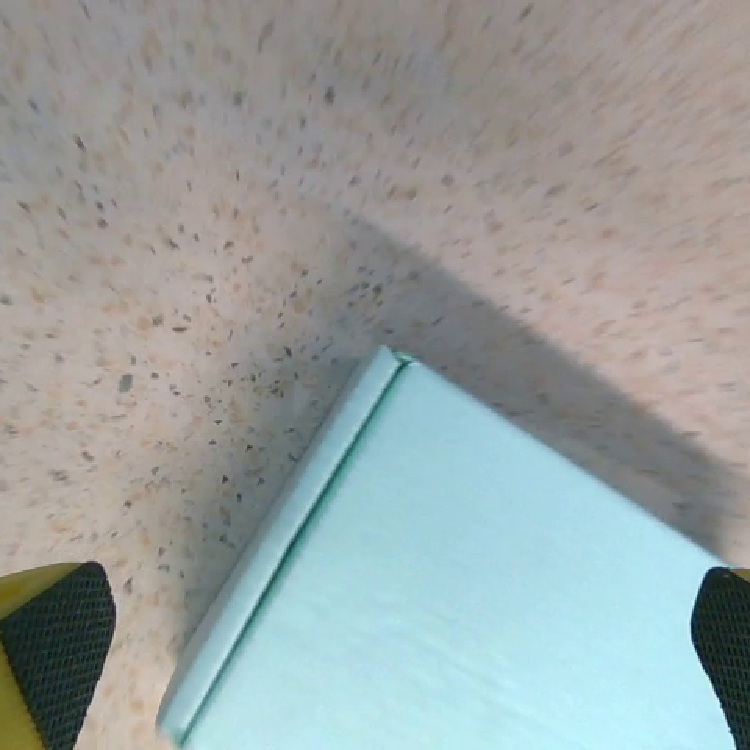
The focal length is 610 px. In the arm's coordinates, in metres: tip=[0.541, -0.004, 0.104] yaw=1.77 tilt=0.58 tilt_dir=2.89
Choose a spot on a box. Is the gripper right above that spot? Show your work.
Box: at (475, 578)
Where the gripper would land: (347, 530)
Offset right in the picture ≈ 0.032 m
Offset up in the picture ≈ -0.013 m
Picture right, in the arm's axes = (cos(yaw), sin(yaw)) = (cos(1.77), sin(1.77)) = (-0.198, 0.980)
Picture up, in the arm's axes = (-sin(yaw), cos(yaw)) = (-0.980, -0.198)
Move = offset right × picture right + offset up × picture up = 0.032 × (-0.198, 0.980) + (-0.013) × (-0.980, -0.198) = (0.006, 0.034) m
Goal = tip + move = (0.541, -0.004) + (0.006, 0.034) = (0.547, 0.030) m
Length of the move = √(0.006² + 0.034²) = 0.035 m
Lined up (within 0.02 m)? 0.035 ≥ 0.02, so no
